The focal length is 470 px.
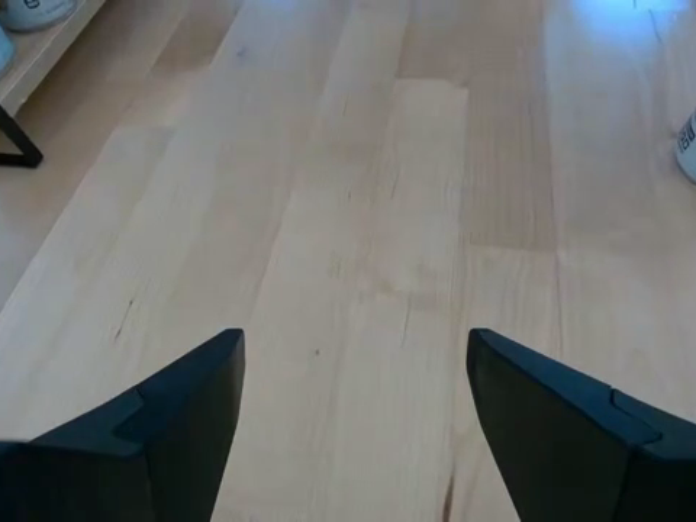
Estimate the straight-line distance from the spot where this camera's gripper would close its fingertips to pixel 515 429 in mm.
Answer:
38

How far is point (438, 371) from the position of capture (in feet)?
0.675

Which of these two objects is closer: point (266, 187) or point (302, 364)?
point (302, 364)

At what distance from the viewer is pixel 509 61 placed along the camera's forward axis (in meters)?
0.317

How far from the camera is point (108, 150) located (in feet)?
0.984

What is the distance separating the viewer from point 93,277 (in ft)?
0.799

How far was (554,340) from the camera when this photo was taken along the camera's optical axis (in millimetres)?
211

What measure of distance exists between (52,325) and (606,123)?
32.4cm

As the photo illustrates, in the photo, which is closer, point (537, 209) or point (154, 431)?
point (154, 431)

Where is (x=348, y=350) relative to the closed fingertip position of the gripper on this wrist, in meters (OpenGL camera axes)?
(-0.001, -0.020, -0.104)

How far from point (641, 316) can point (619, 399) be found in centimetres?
16.7

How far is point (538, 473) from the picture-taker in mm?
80

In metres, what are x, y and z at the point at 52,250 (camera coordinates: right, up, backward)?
(-0.170, 0.006, -0.256)

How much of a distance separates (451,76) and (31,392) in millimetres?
303

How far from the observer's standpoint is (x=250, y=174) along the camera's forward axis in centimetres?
27.8

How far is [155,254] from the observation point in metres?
0.250

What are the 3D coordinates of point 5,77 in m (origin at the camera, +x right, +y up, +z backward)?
(-0.215, 0.115, -0.277)

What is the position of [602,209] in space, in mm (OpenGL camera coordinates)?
(128, 26, -247)

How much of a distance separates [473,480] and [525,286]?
0.091m

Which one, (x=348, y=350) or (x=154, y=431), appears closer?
(x=154, y=431)

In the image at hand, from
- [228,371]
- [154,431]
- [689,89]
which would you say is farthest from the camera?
[689,89]

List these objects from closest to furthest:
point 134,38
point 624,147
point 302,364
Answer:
1. point 302,364
2. point 624,147
3. point 134,38

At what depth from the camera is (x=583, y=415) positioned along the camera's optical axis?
2.72 inches

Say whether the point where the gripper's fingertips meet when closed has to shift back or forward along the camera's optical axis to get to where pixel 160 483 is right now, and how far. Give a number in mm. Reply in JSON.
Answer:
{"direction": "back", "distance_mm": 50}

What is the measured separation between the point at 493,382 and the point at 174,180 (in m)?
0.240

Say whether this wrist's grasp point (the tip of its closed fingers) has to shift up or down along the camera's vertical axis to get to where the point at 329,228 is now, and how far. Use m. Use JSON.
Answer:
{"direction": "up", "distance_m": 0.038}

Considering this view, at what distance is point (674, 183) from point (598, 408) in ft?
0.767
